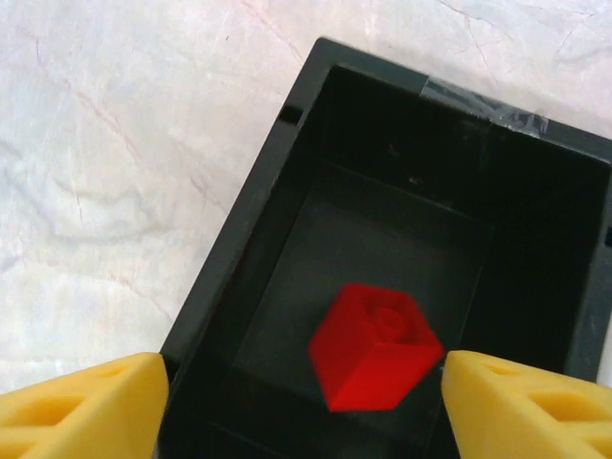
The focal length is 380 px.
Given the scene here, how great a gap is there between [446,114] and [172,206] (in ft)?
0.47

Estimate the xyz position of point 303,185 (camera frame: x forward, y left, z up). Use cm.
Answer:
(17.6, -0.1, 2.1)

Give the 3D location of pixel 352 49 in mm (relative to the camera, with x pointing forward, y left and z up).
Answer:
(135, -19, 66)

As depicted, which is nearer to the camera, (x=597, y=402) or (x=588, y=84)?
(x=597, y=402)

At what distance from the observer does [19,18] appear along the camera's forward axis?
0.23 metres

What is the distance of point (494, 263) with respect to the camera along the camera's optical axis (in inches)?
7.10

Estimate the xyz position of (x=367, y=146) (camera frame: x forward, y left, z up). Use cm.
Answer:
(17.2, -3.1, 3.8)

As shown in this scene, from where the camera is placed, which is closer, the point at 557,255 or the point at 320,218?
the point at 557,255

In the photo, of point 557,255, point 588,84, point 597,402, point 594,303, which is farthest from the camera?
point 588,84

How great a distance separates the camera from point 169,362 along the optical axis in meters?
0.11

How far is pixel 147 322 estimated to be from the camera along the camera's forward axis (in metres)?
0.19

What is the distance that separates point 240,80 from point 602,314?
0.20 metres

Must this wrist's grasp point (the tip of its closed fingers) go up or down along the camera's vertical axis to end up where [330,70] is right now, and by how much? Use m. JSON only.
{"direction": "up", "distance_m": 0.092}

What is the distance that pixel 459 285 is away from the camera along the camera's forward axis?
0.19 metres

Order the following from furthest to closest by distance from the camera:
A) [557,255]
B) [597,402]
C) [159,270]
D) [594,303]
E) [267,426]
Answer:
[159,270]
[267,426]
[557,255]
[594,303]
[597,402]

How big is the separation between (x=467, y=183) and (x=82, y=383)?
161 millimetres

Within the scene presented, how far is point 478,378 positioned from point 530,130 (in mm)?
92

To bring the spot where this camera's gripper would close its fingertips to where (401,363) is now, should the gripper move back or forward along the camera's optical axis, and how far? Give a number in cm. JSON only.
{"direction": "forward", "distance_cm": 4.3}

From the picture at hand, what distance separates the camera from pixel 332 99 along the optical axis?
0.485ft

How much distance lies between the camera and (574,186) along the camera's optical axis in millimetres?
138

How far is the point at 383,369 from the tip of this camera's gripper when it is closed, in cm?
5.4

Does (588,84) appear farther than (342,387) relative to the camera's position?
Yes

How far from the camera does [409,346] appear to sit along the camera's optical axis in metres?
0.13

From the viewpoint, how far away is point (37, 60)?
0.23m

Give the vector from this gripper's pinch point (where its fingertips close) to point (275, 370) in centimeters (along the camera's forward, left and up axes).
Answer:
(8.6, 1.3, -3.2)

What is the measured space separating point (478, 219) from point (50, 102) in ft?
0.83

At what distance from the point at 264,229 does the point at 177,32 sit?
0.17 meters
